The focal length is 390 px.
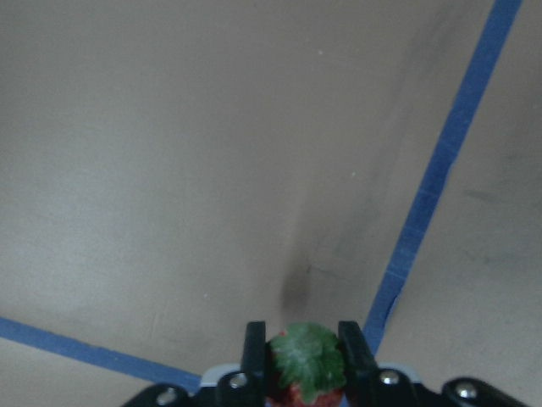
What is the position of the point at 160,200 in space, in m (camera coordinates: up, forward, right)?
(0.002, 0.162, -0.046)

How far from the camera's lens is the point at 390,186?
16.1 centimetres

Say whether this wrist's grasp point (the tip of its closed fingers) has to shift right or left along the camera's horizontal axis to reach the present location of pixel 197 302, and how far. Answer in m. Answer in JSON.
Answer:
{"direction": "left", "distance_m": 0.044}

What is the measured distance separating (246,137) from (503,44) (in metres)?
0.106

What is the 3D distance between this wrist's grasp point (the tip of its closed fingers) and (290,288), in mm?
24

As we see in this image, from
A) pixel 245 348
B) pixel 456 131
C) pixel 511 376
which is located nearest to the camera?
pixel 245 348

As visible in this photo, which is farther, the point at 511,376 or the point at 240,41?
the point at 511,376

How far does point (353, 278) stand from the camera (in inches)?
6.63

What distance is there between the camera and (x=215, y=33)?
0.493 feet

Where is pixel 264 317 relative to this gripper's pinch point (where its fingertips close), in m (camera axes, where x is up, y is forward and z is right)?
(0.009, 0.011, -0.015)

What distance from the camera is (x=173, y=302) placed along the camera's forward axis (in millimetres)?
170

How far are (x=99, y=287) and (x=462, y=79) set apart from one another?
17.2cm

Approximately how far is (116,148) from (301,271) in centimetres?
9.1

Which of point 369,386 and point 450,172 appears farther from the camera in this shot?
point 450,172

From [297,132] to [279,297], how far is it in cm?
7.0

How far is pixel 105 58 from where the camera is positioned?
0.152 meters

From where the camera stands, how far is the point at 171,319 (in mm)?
171

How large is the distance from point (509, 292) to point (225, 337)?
125 mm

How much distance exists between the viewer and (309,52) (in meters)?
0.152

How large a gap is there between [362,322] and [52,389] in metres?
0.143

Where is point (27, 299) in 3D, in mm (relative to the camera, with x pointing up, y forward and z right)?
(-41, 170, -106)

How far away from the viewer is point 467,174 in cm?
16.0

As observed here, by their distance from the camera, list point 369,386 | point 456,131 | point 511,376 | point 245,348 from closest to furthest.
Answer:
1. point 369,386
2. point 245,348
3. point 456,131
4. point 511,376

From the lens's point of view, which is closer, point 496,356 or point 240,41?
point 240,41

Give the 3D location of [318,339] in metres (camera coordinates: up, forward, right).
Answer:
(-0.048, 0.140, 0.017)

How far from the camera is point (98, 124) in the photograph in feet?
0.513

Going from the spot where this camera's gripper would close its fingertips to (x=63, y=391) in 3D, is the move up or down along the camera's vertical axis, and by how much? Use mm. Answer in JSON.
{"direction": "down", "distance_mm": 27}
